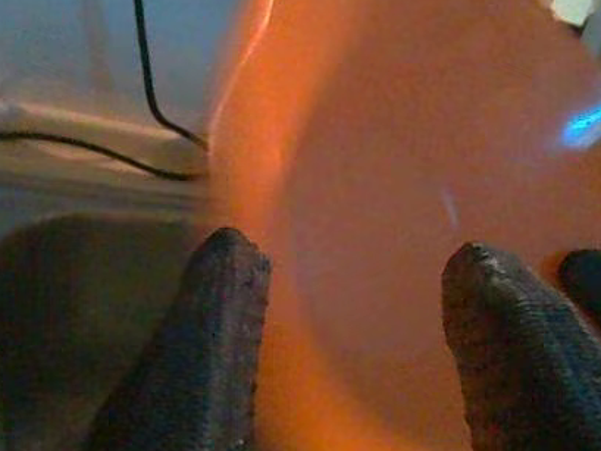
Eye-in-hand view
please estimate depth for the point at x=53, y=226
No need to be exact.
The depth is 376 millimetres.
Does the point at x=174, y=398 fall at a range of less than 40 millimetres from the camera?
no
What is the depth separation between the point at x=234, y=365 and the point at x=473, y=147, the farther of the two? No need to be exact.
The point at x=473, y=147 is 160 millimetres farther back.
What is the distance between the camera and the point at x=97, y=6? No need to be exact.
Its depth is about 440 millimetres.
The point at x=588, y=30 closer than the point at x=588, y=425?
no
